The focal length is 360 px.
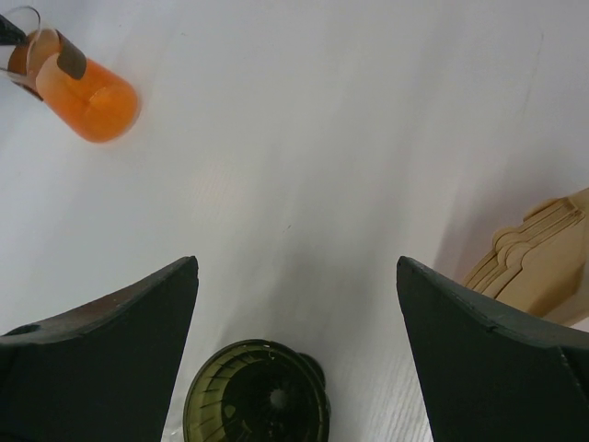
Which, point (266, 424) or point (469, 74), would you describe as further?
point (469, 74)

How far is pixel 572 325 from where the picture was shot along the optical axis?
0.296 metres

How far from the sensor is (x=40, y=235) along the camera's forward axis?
1.384 feet

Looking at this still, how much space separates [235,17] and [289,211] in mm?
286

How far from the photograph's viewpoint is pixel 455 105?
1.236 feet

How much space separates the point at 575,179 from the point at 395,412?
27.0cm

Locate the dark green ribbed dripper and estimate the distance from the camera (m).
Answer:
[258, 396], 0.315 m

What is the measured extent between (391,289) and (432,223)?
75 millimetres

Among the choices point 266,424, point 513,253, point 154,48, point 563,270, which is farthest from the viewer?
point 154,48

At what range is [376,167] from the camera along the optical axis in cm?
37.2

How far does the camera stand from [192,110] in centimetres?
43.6

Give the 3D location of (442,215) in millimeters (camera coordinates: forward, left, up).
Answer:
(345, -138, 8)

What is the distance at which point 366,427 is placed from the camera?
0.997ft

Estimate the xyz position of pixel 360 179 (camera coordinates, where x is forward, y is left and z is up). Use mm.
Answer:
(371, -63, 45)

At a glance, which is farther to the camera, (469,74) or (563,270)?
(469,74)

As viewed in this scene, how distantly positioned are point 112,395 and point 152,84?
18.13 inches

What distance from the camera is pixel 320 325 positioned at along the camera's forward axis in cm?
33.6

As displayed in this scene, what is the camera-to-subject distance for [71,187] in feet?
1.425
